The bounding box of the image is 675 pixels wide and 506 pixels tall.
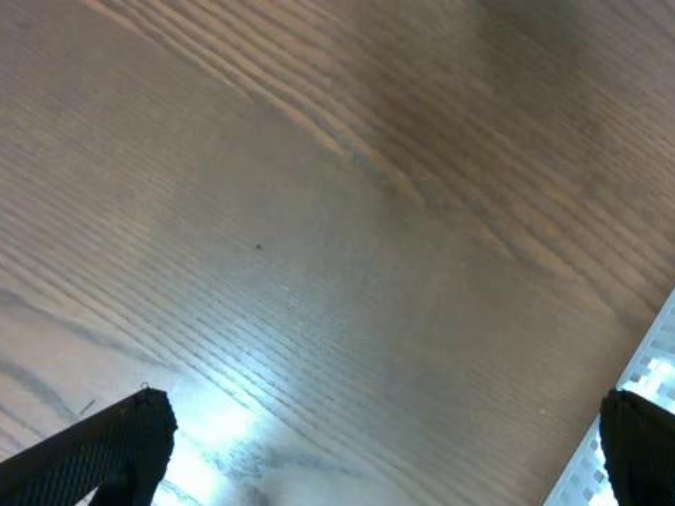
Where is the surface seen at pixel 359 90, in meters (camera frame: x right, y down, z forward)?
(0.015, -0.111, 0.312)

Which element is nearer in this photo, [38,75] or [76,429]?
[76,429]

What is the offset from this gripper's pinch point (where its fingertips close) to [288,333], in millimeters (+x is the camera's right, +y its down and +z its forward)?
(-40, 21, 218)

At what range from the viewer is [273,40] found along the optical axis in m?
0.31

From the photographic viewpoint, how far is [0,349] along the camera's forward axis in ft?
1.04

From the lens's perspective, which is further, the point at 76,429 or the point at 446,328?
the point at 446,328

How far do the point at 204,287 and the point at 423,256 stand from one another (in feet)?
0.49

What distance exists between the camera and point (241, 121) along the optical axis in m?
0.31

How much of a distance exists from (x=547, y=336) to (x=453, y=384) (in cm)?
7.5

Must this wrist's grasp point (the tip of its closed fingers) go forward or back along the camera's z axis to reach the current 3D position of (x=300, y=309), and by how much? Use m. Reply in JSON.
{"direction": "forward", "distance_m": 0.218}

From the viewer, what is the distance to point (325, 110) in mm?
312

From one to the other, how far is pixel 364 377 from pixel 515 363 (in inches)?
4.17

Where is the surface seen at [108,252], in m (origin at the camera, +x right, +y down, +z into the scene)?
(-0.150, 0.000, 0.316)

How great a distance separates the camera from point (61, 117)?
1.038 ft

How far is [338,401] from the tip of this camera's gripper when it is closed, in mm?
228

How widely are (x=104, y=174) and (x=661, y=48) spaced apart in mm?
399

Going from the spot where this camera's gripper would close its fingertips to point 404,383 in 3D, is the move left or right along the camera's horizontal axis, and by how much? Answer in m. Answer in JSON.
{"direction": "right", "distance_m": 0.038}

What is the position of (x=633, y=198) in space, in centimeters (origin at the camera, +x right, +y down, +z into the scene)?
(21.2, -3.9, 30.7)

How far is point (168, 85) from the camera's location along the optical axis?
31.5 cm

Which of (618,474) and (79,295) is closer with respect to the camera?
(618,474)

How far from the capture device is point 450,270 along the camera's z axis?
310 millimetres

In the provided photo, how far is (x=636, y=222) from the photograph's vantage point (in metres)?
0.31

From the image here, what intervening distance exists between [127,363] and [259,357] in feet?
0.28

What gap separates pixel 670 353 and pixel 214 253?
1.000 feet

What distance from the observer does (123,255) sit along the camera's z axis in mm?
316
